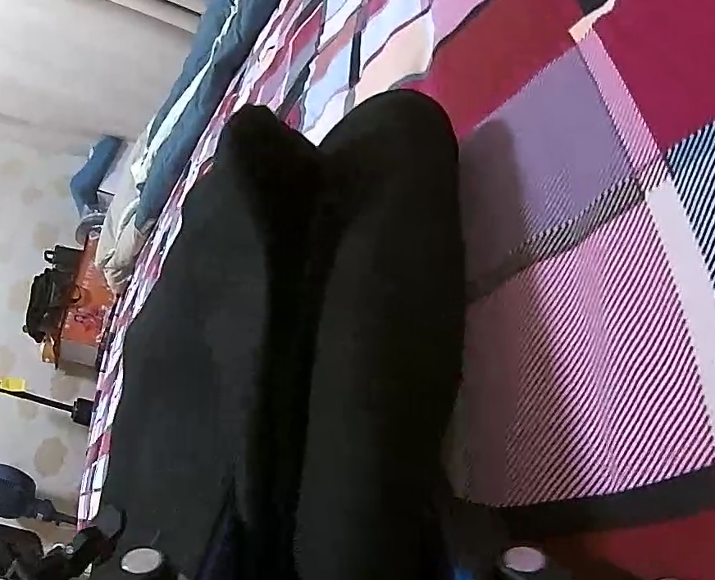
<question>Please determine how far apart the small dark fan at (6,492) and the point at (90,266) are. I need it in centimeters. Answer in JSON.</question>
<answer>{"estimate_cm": 104.5}</answer>
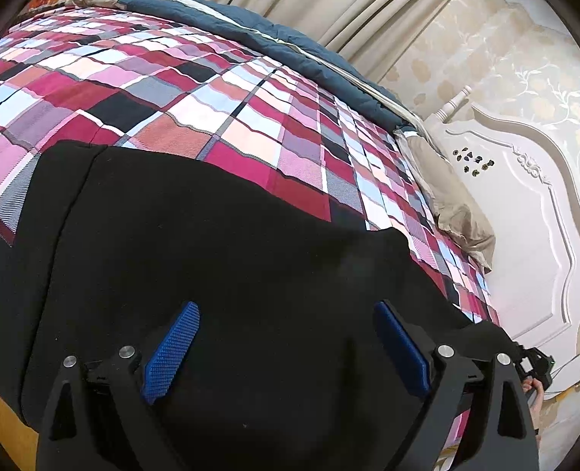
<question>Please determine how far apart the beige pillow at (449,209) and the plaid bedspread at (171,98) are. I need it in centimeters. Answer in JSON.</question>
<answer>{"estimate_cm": 62.9}</answer>
